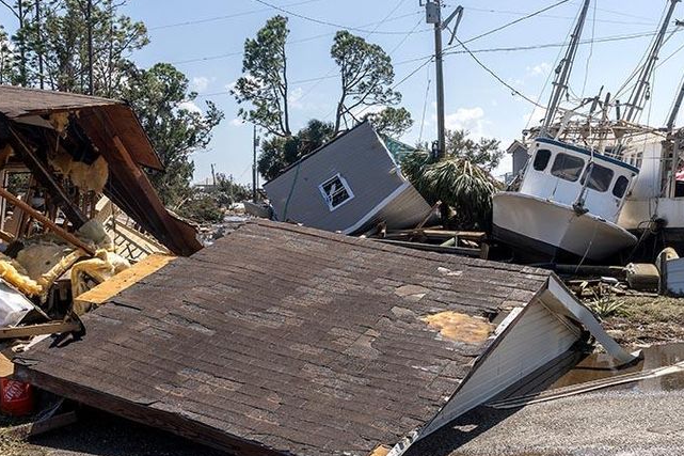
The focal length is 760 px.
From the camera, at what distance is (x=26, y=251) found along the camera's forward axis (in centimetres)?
1047

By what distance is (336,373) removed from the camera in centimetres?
725

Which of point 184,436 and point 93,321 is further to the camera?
point 93,321

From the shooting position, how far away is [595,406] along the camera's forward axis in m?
8.54

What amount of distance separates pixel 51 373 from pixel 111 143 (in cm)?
620

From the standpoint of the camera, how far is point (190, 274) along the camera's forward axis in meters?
9.59

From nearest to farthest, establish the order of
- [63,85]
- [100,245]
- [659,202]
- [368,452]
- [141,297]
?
1. [368,452]
2. [141,297]
3. [100,245]
4. [659,202]
5. [63,85]

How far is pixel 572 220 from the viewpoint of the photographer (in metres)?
19.8

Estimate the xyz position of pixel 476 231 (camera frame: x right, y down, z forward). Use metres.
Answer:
(4.08, 0.09, 22.98)

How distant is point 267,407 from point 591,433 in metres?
3.21

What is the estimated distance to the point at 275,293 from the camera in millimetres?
9039

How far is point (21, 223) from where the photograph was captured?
12273 millimetres

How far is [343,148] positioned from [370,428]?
17.0 metres

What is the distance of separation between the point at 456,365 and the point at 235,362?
2.16 meters

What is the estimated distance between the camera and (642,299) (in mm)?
16275

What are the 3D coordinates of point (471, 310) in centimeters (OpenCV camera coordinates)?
(141, 89, 829)

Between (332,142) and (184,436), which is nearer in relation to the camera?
(184,436)

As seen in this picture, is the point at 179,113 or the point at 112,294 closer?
the point at 112,294

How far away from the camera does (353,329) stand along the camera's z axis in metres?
8.03

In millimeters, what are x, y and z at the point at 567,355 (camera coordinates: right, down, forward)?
(3225, 1813, 10904)

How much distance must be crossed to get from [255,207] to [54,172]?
1456cm

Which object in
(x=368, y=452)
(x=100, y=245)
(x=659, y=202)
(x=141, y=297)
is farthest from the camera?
(x=659, y=202)

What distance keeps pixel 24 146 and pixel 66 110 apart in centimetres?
90
